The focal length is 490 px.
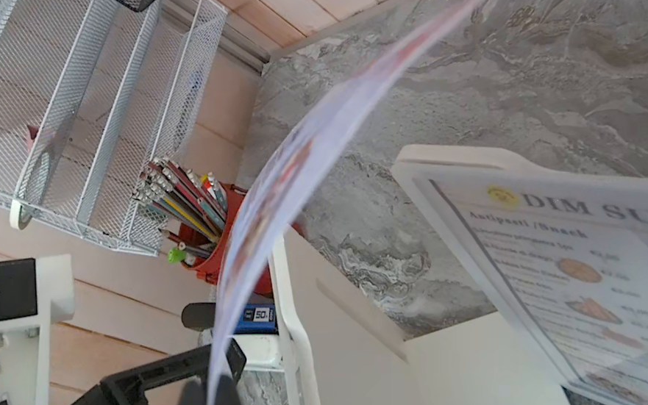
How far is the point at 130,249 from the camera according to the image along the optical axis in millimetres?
572

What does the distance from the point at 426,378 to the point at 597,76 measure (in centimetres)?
26.2

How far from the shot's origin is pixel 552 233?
0.775ft

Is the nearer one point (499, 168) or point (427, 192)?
point (499, 168)

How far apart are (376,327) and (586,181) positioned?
22.1 cm

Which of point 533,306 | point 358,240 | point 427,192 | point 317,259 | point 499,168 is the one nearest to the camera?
point 499,168

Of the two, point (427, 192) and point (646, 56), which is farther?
point (646, 56)

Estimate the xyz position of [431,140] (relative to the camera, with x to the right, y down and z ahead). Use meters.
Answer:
(0.100, -0.061, 0.525)

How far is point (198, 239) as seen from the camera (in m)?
0.594

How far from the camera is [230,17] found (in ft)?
2.495

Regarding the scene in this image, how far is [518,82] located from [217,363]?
44.7cm

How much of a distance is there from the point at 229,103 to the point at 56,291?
1.868ft

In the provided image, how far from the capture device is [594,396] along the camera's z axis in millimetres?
372

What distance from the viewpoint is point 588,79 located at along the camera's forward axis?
0.439 m

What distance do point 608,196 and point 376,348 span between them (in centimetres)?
21.2

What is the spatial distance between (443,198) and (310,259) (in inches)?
3.81

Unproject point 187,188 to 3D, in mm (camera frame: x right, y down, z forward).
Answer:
(-152, -14, 523)

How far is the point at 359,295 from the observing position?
0.384 meters

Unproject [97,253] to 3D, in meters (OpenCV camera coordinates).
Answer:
(-0.317, 0.068, 0.651)

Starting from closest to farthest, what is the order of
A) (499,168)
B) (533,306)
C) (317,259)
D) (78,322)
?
1. (499,168)
2. (533,306)
3. (317,259)
4. (78,322)

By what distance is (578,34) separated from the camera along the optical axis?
456 mm

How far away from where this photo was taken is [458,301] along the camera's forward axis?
457mm
